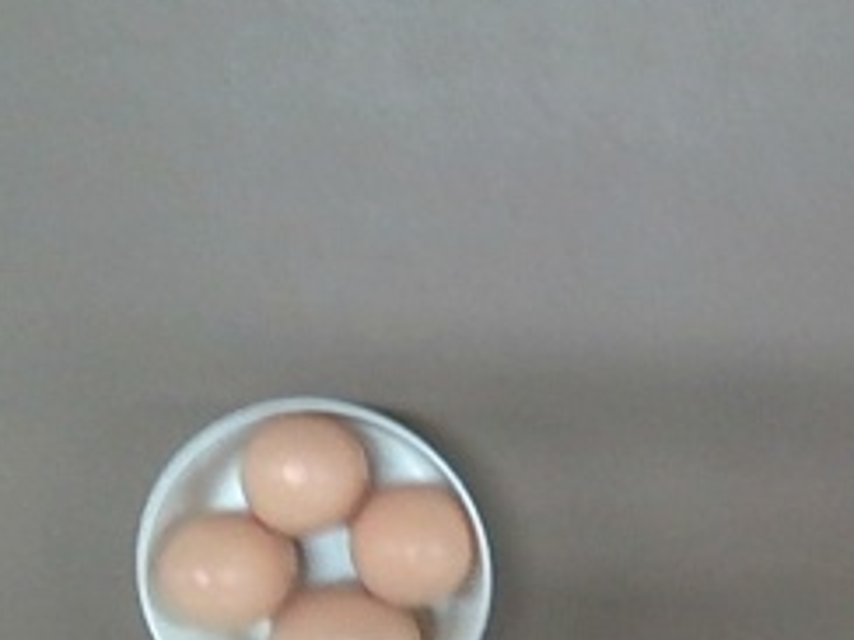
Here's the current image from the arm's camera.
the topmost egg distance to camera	44.4 centimeters
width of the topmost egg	4.0 centimeters
